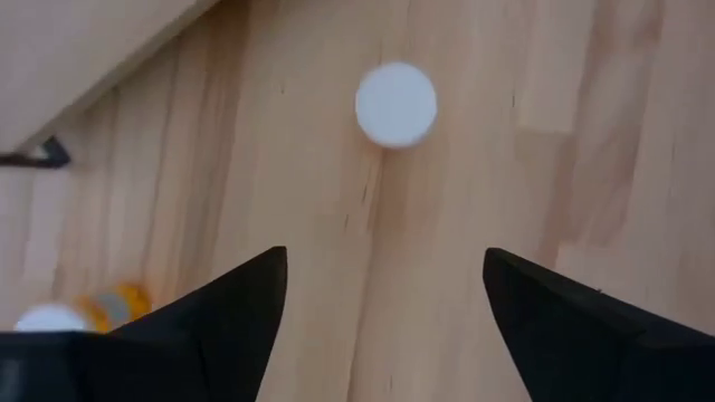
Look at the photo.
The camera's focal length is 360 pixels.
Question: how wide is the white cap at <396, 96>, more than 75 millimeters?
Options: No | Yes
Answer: No

